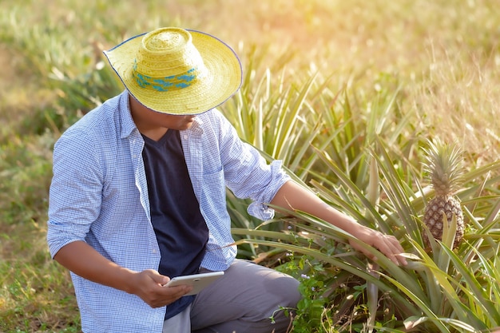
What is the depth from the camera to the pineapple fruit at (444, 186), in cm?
249.0
